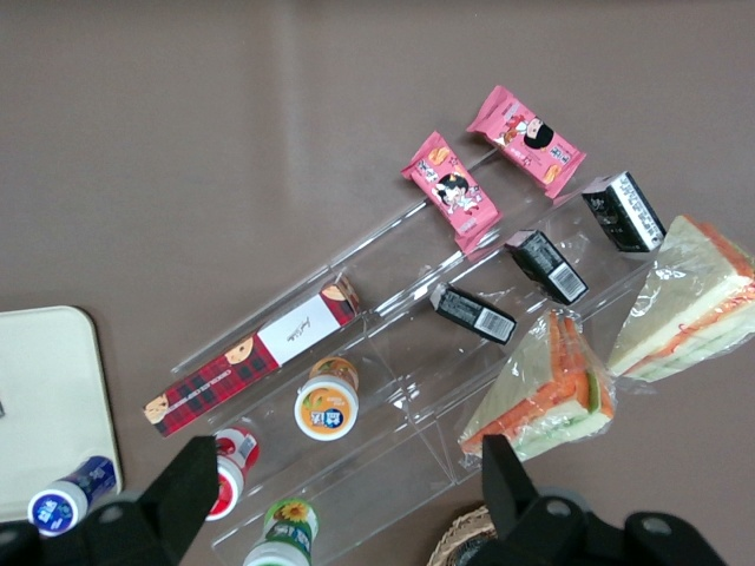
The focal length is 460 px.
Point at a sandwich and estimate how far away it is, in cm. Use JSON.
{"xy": [693, 311], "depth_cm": 33.0}
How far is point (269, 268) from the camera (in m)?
0.55
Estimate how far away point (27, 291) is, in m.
0.56
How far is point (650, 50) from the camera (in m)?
0.53
